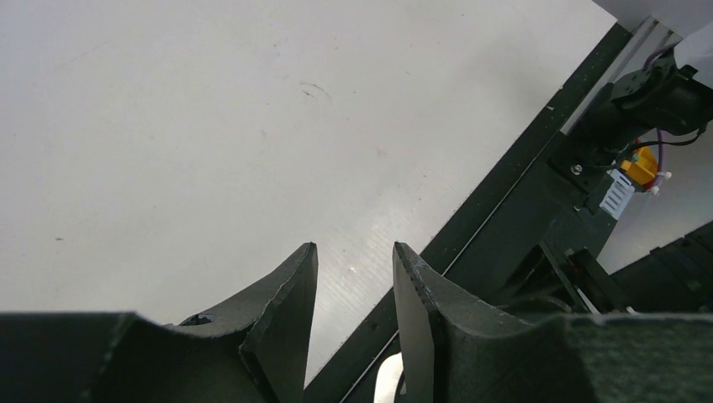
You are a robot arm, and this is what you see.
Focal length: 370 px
gripper opening for the yellow connector seen at 640,168:
1.8 inches
the yellow connector seen at 640,168 to the dark strip seen at 330,385 dist:
19.5 inches
nearer item, the dark strip seen at 330,385 vs the yellow connector seen at 640,168:
the dark strip
